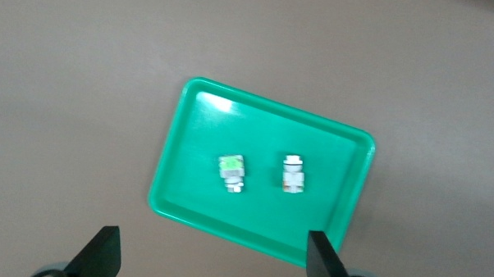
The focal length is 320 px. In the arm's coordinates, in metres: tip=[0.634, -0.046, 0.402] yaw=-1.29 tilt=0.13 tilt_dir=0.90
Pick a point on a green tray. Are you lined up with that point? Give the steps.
Green tray: pixel (221, 120)
Spot straight below the gripper: (246, 166)
Error right in the picture ≈ -0.042 m
Error up in the picture ≈ 0.084 m
Picture right, in the arm's axes = (cos(yaw), sin(yaw)) = (cos(-1.29), sin(-1.29)) = (0.277, -0.961)
Picture up, in the arm's axes = (-sin(yaw), cos(yaw)) = (0.961, 0.277)
Move = error right · picture right + error up · picture up = -0.042 · (0.277, -0.961) + 0.084 · (0.961, 0.277) = (0.069, 0.064) m
Target = tip + move = (0.634, -0.046) + (0.069, 0.064) = (0.703, 0.018) m
Length of the move = √(0.069² + 0.064²) = 0.094 m
Lined up (within 0.02 m)? 0.094 ≥ 0.02, so no
